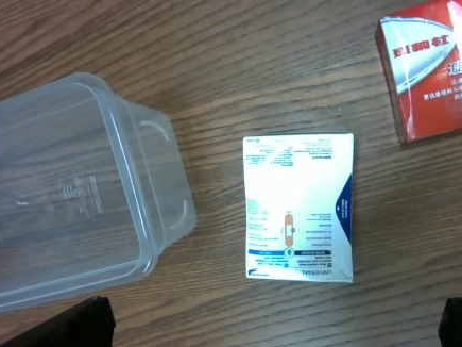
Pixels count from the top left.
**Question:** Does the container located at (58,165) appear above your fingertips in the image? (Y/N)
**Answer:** Y

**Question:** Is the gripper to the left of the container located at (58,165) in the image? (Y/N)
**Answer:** N

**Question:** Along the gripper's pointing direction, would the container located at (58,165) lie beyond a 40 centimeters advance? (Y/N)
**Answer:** N

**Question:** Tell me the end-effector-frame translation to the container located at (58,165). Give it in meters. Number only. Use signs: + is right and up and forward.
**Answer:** [-0.208, -0.045, 0.238]

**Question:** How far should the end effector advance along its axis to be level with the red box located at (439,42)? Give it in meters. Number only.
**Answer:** 0.179

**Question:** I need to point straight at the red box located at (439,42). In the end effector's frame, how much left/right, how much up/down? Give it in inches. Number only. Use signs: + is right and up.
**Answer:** [4.4, 2.6]

